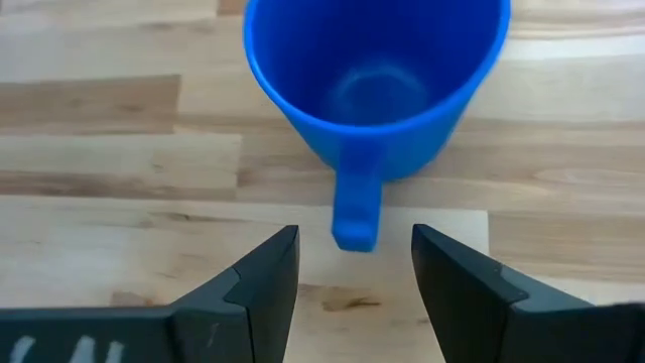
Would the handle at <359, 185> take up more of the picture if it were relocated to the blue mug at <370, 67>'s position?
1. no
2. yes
1. no
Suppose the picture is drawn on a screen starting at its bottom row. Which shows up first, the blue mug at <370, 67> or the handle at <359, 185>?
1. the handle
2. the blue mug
1. the handle
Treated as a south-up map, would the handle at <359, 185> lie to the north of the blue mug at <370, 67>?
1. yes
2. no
1. yes
